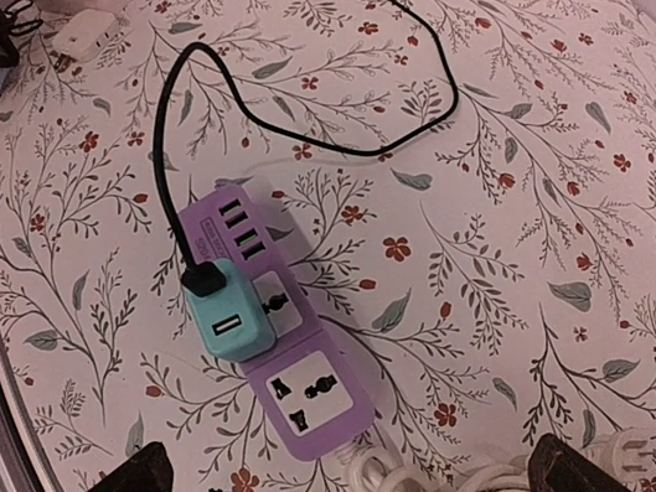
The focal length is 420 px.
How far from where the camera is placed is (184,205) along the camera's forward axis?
0.275m

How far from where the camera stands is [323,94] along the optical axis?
301mm

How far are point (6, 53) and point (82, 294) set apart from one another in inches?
11.31

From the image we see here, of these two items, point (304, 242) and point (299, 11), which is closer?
point (304, 242)

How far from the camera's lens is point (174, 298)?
254 mm

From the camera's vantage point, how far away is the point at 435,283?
24.9cm

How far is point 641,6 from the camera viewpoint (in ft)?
1.115

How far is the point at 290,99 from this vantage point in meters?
0.300

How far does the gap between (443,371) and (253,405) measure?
0.111 m

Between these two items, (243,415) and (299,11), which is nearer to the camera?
(243,415)

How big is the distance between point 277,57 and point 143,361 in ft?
0.811

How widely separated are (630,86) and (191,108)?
0.384 meters

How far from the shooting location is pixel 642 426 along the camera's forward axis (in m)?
0.207

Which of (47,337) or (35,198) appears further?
(35,198)

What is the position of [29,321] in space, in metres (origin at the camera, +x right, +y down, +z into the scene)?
(-0.218, 0.054, 0.252)

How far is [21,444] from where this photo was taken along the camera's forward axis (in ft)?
0.738

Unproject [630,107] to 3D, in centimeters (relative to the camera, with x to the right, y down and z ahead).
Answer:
(26.4, -12.3, 29.1)

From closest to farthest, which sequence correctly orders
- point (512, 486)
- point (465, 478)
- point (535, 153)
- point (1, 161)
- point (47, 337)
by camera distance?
point (512, 486)
point (465, 478)
point (47, 337)
point (535, 153)
point (1, 161)

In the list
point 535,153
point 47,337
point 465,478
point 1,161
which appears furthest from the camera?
point 1,161

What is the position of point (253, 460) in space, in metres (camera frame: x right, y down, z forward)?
(-0.044, 0.122, 0.219)

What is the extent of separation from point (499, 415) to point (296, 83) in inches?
10.61

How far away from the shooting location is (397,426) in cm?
22.2

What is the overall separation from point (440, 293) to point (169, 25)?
0.335m
